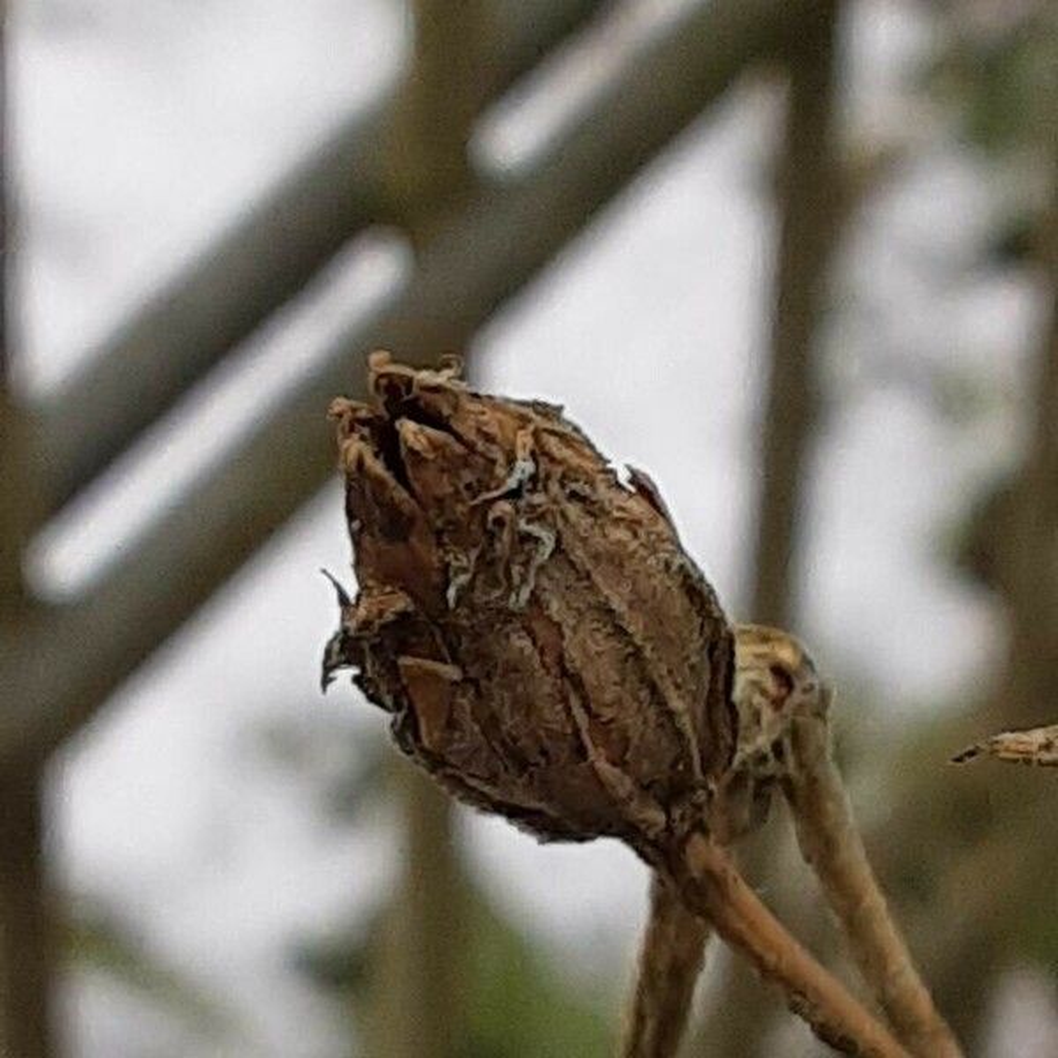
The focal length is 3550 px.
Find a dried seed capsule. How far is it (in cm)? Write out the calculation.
Pixel: (529, 616)
Edge pixels: (371, 362), (681, 834)
Span in the image = sqrt((681 - 371)^2 + (834 - 362)^2) = 565 px
True span: about 1.2 cm
Depth = focal length * true span / span in the image = 3550 * 1.2 / 565 = 7.5 cm
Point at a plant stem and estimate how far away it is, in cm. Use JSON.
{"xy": [857, 886], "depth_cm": 8.5}
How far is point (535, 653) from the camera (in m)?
0.078
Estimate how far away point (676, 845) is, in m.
0.082
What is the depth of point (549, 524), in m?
0.077
